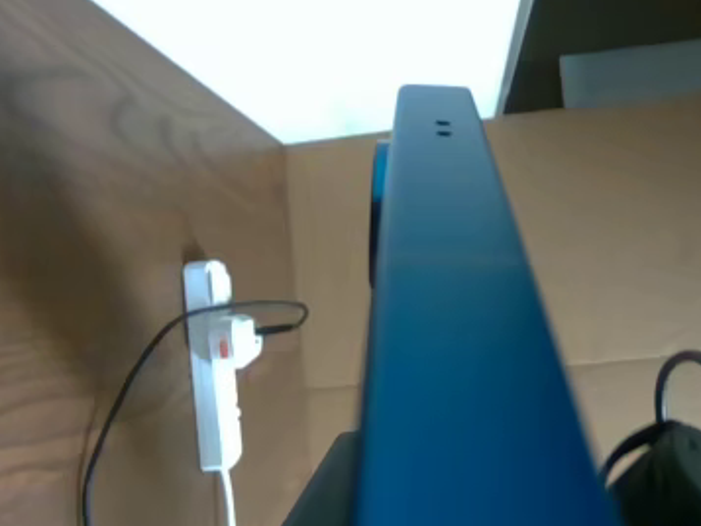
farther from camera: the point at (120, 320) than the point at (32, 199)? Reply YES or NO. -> YES
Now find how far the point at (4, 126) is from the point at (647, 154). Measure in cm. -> Going straight from the point at (647, 154) to the point at (4, 126) covers 85.0 cm.
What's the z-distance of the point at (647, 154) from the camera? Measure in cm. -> The point at (647, 154) has a depth from the camera of 93.2 cm.
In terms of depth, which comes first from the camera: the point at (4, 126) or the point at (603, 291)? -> Of the point at (4, 126) and the point at (603, 291), the lower depth value goes to the point at (4, 126).
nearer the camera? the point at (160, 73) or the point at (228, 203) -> Between the point at (160, 73) and the point at (228, 203), the one that comes first in depth is the point at (160, 73).
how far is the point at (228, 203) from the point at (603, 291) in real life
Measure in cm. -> Taking depth into account, the point at (603, 291) and the point at (228, 203) are 56.9 cm apart.
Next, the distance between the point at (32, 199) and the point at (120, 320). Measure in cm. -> From the point at (32, 199) to the point at (120, 320) it is 13.0 cm.
